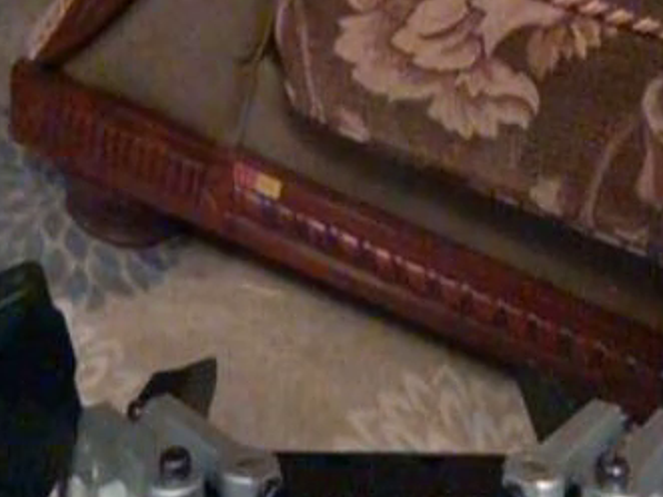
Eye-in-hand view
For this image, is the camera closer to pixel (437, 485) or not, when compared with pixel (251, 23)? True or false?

True

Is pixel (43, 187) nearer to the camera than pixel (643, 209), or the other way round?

pixel (643, 209)

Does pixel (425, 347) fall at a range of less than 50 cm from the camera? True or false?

False

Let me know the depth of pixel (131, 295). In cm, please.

80.2

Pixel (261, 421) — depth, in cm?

73.6

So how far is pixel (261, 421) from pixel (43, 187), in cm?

39.8

